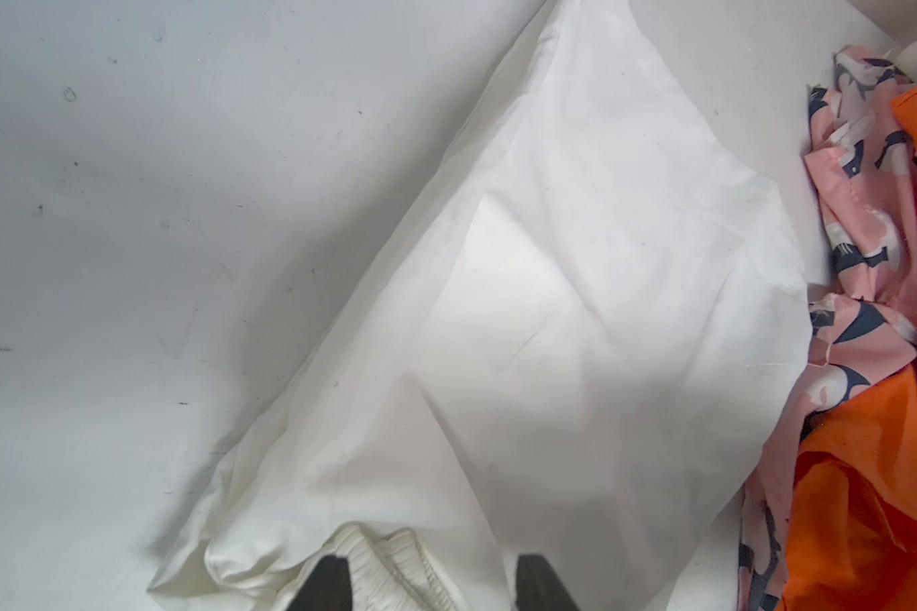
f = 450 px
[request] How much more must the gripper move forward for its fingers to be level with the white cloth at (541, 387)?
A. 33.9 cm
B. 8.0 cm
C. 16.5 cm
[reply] C. 16.5 cm
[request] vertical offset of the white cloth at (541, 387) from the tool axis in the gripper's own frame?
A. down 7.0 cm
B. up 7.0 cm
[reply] A. down 7.0 cm
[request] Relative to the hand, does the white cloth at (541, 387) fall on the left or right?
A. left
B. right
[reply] B. right
